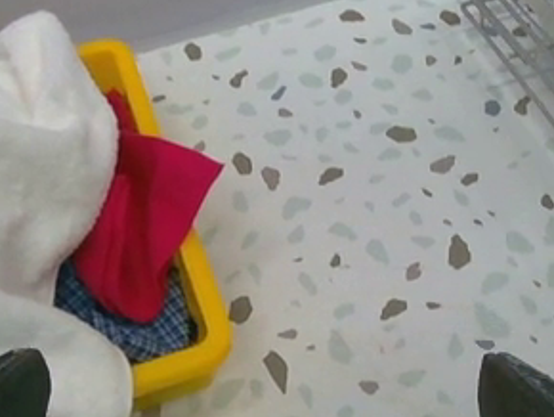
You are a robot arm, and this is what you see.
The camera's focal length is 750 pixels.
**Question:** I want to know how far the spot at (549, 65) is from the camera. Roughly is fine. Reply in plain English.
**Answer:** The z-distance from the camera to the spot at (549, 65) is 56 cm.

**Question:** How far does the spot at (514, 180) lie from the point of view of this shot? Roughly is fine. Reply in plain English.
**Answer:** From where the picture was taken, the spot at (514, 180) is about 49 cm away.

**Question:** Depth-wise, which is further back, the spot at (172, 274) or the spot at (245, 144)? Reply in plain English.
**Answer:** Of the pair the spot at (172, 274) and the spot at (245, 144), the one farther out is the spot at (245, 144).

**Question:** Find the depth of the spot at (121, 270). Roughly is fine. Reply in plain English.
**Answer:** Measured from the camera, the spot at (121, 270) is 39 cm away.

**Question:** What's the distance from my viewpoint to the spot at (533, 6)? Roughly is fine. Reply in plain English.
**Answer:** The camera is separated from the spot at (533, 6) by 45 cm.

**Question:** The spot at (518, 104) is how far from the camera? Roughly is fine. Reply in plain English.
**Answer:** The estimated depth of the spot at (518, 104) from the camera is 53 cm.

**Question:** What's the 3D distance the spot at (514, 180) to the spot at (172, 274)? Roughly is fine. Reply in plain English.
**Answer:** Measured point to point, the spot at (514, 180) and the spot at (172, 274) are 24 cm apart.

